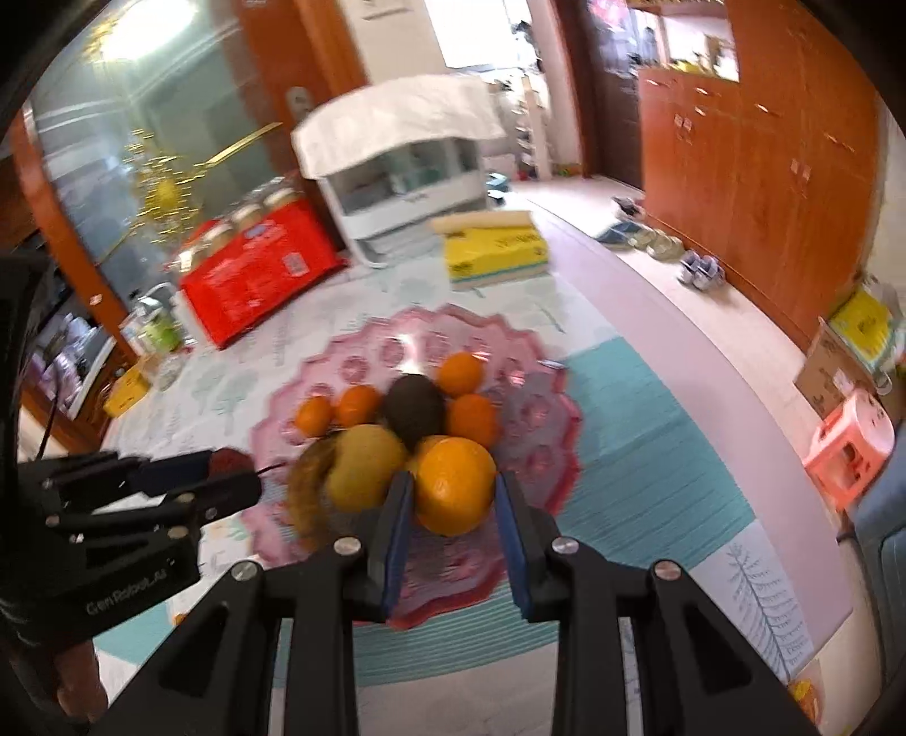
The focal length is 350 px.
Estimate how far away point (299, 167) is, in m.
0.54
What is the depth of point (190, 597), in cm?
24.6
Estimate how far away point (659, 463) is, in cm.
24.1
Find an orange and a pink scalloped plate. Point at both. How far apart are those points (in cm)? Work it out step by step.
Orange: pixel (454, 484), depth: about 11.2 cm
Pink scalloped plate: pixel (454, 573), depth: about 18.9 cm
Gap across the image: about 8.0 cm
Depth gap = 18.9 - 11.2 = 7.7 cm
Distance = sqrt(gap across the image^2 + depth gap^2) = sqrt(8.0^2 + 7.7^2) = 11.1 cm
